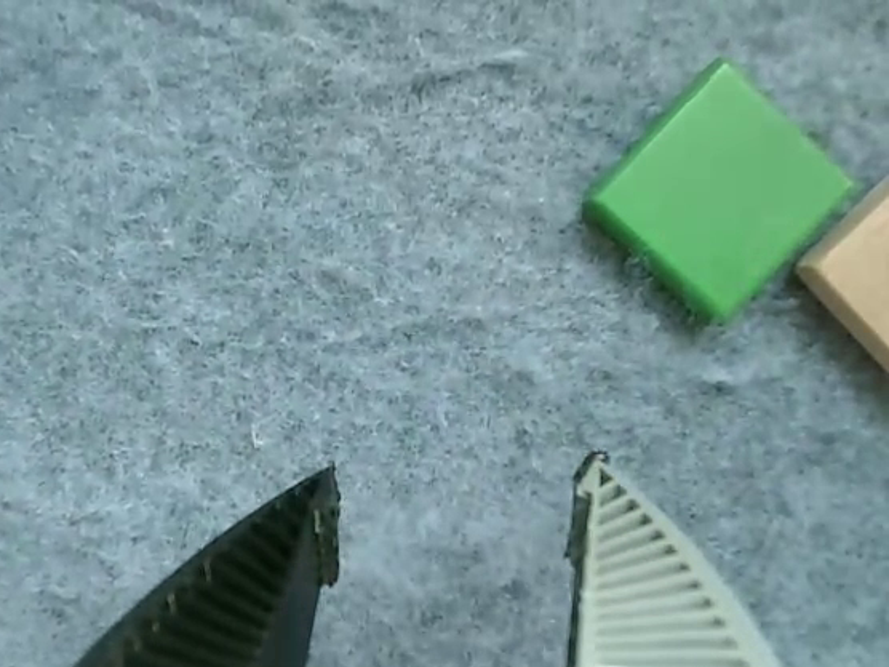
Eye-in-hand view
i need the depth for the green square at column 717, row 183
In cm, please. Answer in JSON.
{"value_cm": 13}

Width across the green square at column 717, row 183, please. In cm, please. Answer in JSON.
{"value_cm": 4}

